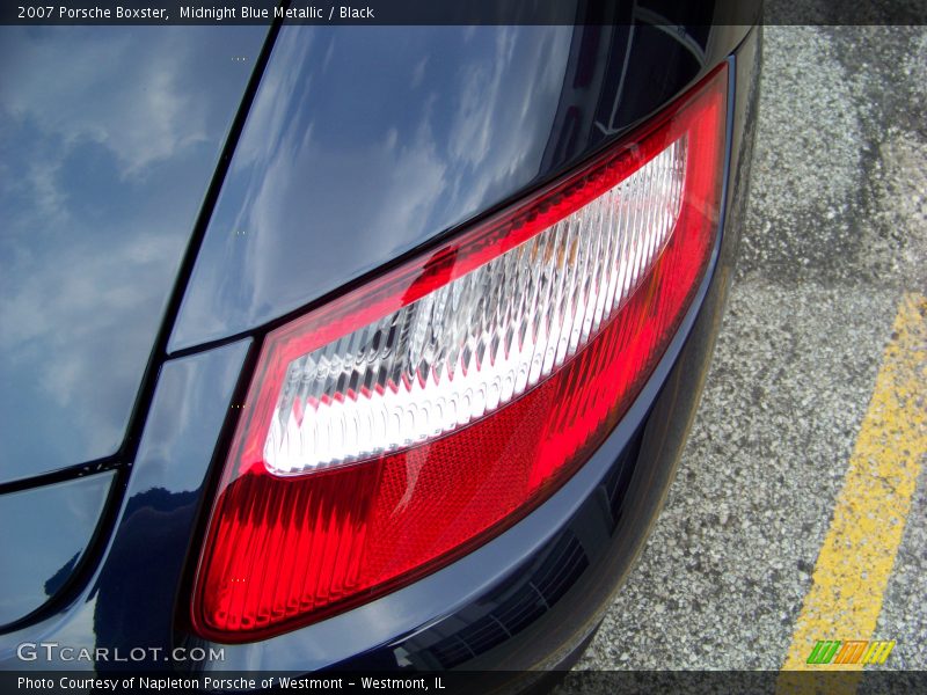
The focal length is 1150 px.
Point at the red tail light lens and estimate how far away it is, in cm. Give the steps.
Position in the image: (457, 381)
Edges: (197, 617), (725, 94)
Span in pixels = √((725 - 197)² + (617 - 94)²) = 743 px
Physical span ≈ 46.0 cm
Distance = focal length × physical span / span in pixels = 1150 × 46.0 / 743 = 71.2 cm
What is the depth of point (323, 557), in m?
0.701
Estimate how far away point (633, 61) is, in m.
0.730
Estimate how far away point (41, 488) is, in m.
0.705
